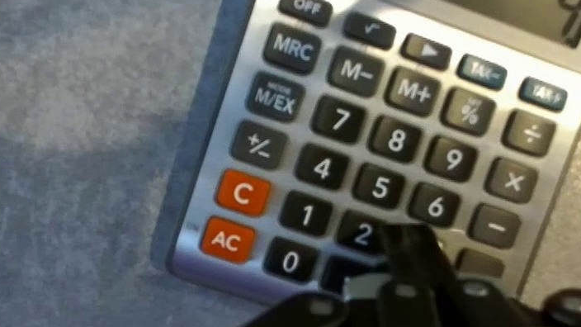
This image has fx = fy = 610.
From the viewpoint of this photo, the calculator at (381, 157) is 175 millimetres away.
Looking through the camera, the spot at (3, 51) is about 181 millimetres away.
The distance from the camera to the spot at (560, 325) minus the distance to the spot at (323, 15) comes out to -57 millimetres.
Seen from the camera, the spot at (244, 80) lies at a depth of 171 millimetres.
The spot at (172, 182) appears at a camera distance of 184 millimetres.
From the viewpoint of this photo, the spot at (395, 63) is 174 millimetres away.
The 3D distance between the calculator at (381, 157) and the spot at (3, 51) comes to 115 millimetres.
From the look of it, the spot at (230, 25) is 185 millimetres from the camera.
